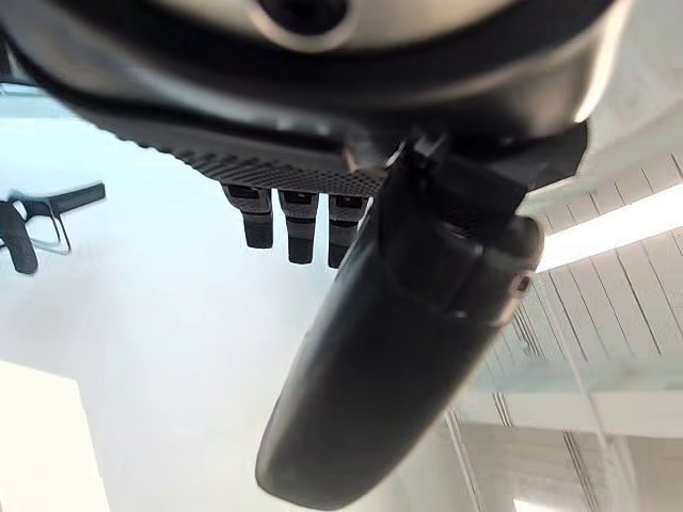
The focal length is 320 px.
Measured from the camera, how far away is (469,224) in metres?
0.06

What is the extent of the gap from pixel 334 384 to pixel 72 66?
0.251 ft

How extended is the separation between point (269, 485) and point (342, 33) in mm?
125

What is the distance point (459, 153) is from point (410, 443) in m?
0.07

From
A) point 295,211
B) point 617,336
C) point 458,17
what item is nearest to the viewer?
point 458,17

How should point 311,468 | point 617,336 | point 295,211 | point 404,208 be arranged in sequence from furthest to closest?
point 617,336 > point 295,211 > point 311,468 > point 404,208

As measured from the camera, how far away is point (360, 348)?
74mm

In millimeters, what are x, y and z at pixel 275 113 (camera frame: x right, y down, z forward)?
(-13, -25, 53)

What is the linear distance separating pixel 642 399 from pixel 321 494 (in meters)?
2.42

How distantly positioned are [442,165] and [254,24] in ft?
0.12

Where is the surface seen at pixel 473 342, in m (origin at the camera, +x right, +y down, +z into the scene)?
(0.026, 0.016, 0.072)

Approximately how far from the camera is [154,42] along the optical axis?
0.04 m

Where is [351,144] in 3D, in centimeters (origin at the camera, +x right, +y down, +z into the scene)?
(-0.1, -2.2, 5.8)

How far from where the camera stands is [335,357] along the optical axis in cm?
7.7

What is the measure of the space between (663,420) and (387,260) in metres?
2.42

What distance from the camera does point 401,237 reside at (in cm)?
6.5

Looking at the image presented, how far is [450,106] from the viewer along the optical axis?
0.165ft

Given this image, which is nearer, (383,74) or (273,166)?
(383,74)

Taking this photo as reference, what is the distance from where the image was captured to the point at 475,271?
0.06 m

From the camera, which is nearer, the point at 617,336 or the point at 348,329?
the point at 348,329

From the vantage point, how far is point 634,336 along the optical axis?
1.87 meters

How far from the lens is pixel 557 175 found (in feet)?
0.20

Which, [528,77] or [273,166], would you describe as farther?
[273,166]
